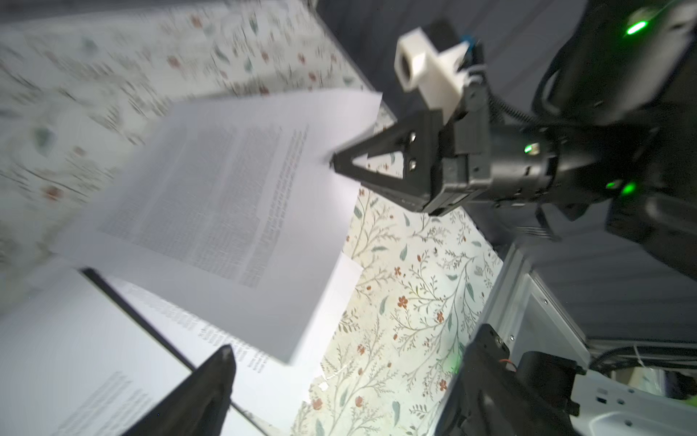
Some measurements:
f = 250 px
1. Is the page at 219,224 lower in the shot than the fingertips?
no
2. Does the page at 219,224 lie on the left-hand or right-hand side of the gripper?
left
